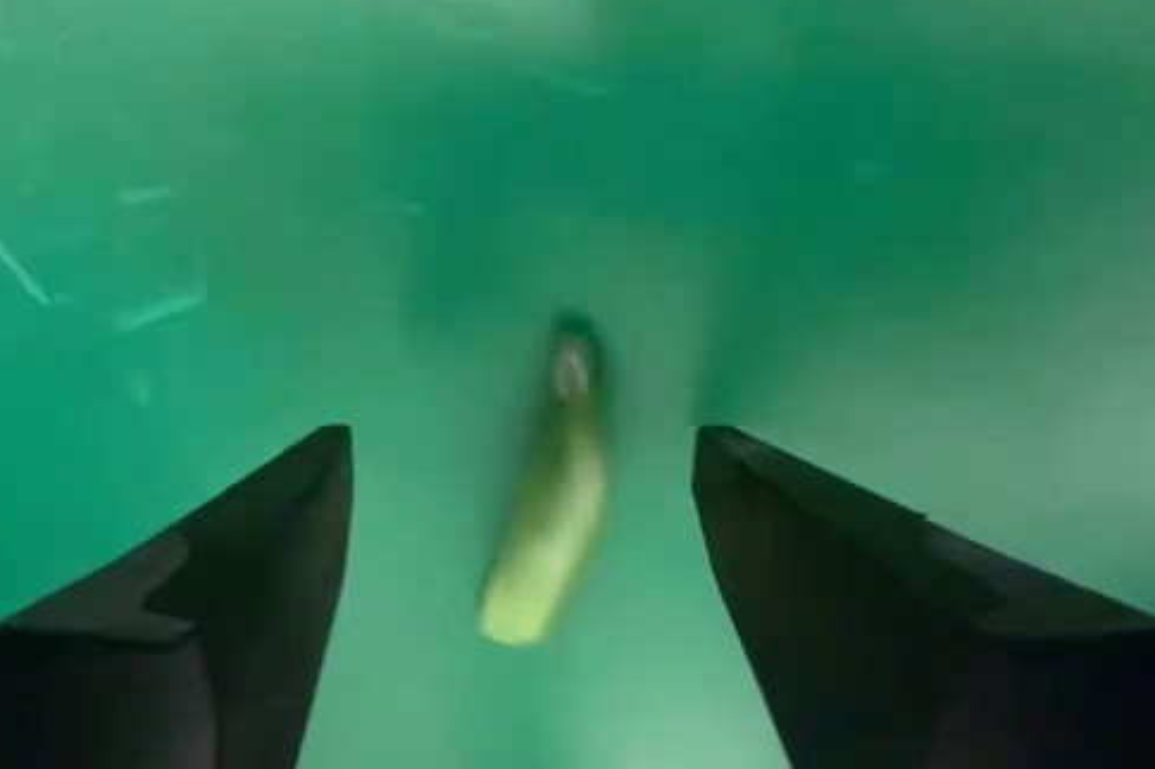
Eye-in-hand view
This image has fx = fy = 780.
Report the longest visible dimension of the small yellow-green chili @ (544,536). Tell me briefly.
The estimate for the length of the small yellow-green chili @ (544,536) is 5.1 centimetres.
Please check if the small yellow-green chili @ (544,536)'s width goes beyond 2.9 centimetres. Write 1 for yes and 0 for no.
0
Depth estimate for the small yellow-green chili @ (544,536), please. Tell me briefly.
From the lens, the small yellow-green chili @ (544,536) is about 11.8 centimetres away.
